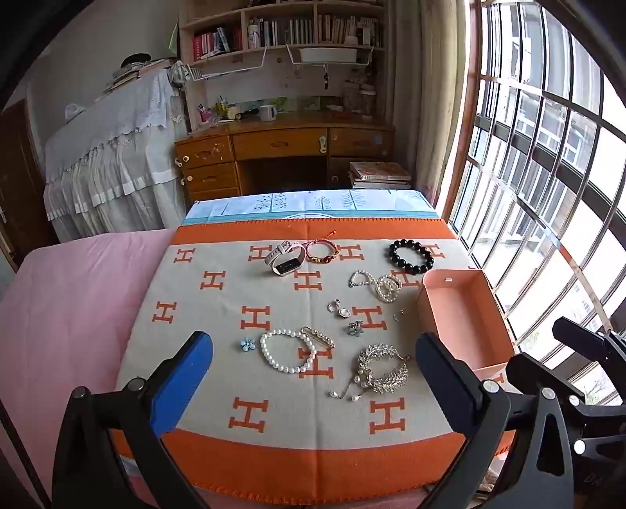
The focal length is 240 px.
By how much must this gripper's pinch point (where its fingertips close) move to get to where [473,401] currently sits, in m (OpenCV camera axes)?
(0.054, 0.010, -0.073)

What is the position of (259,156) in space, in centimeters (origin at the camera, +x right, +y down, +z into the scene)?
(-27.3, -56.7, 114.6)

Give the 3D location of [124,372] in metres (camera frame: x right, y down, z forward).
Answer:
(-0.305, 0.173, 0.275)

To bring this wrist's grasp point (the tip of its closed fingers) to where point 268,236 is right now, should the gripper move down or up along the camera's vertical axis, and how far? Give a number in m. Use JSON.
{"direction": "up", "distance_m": 0.097}

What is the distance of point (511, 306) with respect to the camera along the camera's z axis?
616 millimetres

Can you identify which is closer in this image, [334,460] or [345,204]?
[334,460]

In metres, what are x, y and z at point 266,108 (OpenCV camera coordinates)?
(-0.242, -0.838, 1.070)

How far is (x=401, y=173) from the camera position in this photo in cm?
97.3

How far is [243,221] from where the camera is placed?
54.3 centimetres

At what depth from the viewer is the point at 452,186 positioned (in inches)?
37.18

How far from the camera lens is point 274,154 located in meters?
1.138

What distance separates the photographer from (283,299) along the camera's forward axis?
38.1cm

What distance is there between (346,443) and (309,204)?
51.2 cm

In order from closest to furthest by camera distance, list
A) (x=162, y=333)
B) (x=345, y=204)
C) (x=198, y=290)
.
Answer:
(x=162, y=333) < (x=198, y=290) < (x=345, y=204)

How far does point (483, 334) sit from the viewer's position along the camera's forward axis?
305 mm

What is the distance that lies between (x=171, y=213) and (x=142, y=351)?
120.9 centimetres

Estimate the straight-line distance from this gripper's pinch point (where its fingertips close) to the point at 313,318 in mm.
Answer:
229

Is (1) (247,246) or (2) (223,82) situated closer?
(1) (247,246)

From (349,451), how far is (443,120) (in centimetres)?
89.6

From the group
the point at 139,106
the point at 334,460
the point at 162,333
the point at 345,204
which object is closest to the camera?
the point at 334,460

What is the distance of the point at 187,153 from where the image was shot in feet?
3.573

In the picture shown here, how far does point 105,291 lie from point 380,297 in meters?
0.781

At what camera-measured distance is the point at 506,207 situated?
2.141 ft

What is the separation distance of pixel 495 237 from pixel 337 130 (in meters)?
0.873

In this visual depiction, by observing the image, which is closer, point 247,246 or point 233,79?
point 247,246

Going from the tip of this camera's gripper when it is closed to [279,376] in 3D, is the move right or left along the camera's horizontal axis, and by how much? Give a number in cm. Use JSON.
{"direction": "left", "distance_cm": 4.2}

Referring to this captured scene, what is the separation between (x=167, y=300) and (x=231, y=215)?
0.272 meters
